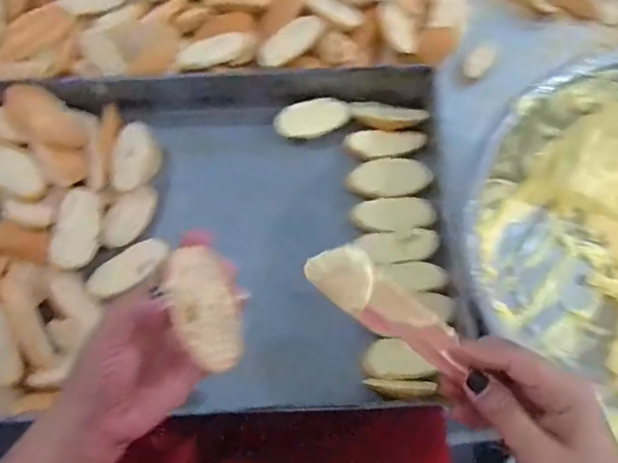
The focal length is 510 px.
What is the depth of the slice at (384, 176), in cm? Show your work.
Edges: (345, 180), (433, 174)
Physical size ≈ 9.8 cm
Size in the image = sqrt((433 - 345)^2 + (180 - 174)^2) = 88 px
Depth = focal length * physical size / size in the image = 510 * 9.8 / 88 = 56.8 cm
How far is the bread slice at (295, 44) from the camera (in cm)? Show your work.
Edges: (259, 65), (322, 20)
Physical size ≈ 9.2 cm
Size in the image = sqrt((322 - 259)^2 + (65 - 20)^2) = 77 px
Depth = focal length * physical size / size in the image = 510 * 9.2 / 77 = 60.9 cm
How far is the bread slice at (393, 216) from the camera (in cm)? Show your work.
Edges: (350, 217), (436, 212)
Physical size ≈ 9.3 cm
Size in the image = sqrt((436 - 350)^2 + (217 - 212)^2) = 86 px
Depth = focal length * physical size / size in the image = 510 * 9.3 / 86 = 55.2 cm
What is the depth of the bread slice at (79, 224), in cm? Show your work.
Edges: (84, 187), (70, 270)
Physical size ≈ 8.9 cm
Size in the image = sqrt((84 - 70)^2 + (270 - 187)^2) = 84 px
Depth = focal length * physical size / size in the image = 510 * 8.9 / 84 = 54.0 cm
